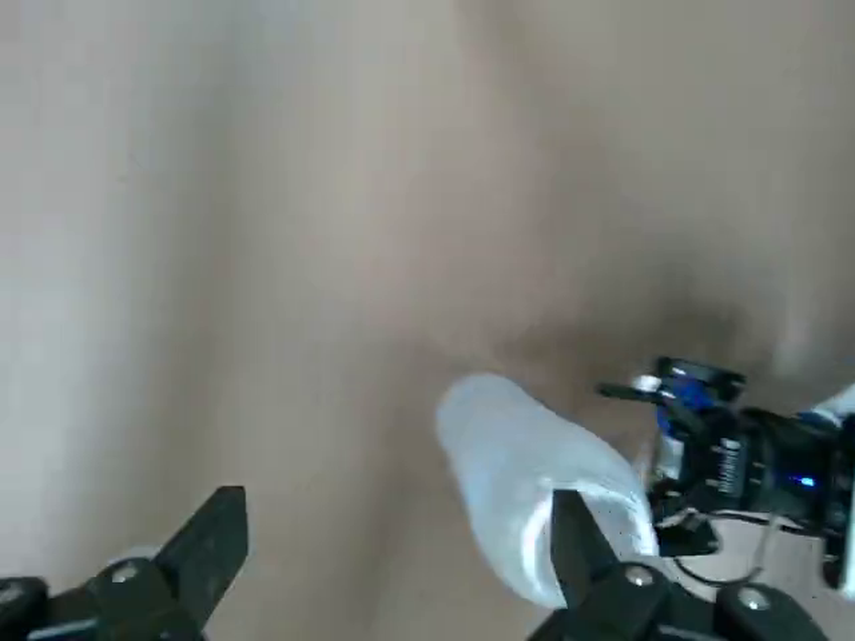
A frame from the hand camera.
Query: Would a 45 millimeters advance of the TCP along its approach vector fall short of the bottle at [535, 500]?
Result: Yes
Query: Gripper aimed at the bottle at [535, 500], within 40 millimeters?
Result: No
